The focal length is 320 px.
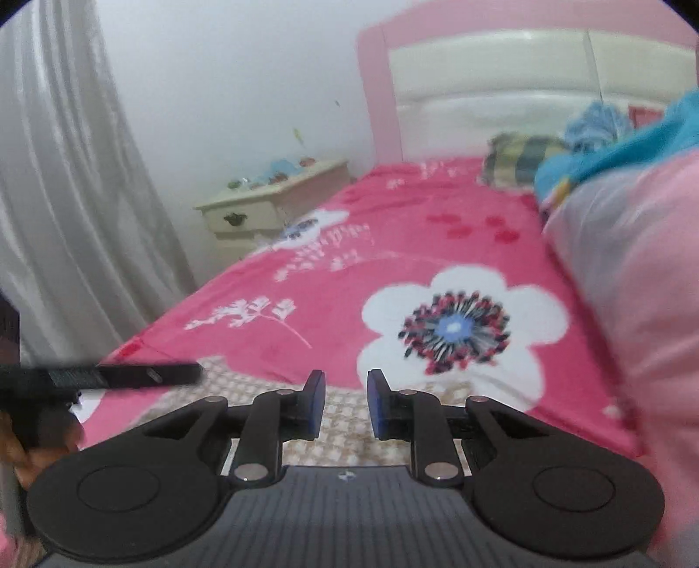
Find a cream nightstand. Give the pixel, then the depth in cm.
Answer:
(271, 206), 97.6 cm

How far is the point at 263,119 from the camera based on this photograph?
1.179m

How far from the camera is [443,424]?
7.3cm

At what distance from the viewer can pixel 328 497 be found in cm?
5.0

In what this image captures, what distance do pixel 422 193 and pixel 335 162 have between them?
1.799 ft

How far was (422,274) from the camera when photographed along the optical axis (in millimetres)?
428

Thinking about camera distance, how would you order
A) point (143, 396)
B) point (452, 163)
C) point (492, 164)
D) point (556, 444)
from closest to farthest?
point (556, 444), point (143, 396), point (492, 164), point (452, 163)

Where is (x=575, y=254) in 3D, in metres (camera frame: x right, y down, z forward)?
(0.219, -0.043, 0.258)

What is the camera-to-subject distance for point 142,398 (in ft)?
1.084

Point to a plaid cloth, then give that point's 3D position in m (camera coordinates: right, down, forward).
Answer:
[520, 160], at (0.360, -0.290, 0.570)

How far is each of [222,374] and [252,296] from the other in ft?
0.644

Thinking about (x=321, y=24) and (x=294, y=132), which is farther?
(x=294, y=132)

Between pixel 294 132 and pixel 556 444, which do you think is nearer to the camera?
pixel 556 444

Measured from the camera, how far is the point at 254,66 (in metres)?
1.004

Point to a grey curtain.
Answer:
(66, 197)

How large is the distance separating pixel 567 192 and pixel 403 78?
762 mm

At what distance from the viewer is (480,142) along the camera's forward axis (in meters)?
0.776

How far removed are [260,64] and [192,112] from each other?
1.122 feet

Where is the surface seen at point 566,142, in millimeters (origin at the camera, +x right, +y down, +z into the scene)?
(465, -332, 520)

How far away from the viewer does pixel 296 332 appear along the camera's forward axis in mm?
384
